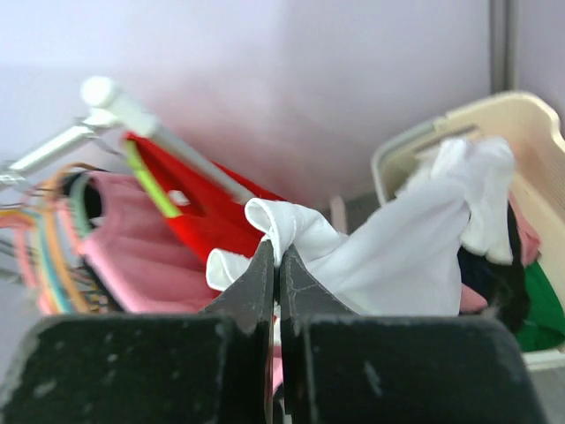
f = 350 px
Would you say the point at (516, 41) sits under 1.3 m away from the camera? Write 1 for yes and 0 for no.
1
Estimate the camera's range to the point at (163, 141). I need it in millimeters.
357 mm
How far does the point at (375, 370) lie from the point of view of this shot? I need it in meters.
0.031 m
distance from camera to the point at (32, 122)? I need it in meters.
0.571 m
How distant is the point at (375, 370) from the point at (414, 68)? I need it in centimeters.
65.2 cm
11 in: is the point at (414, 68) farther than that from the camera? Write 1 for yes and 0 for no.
1
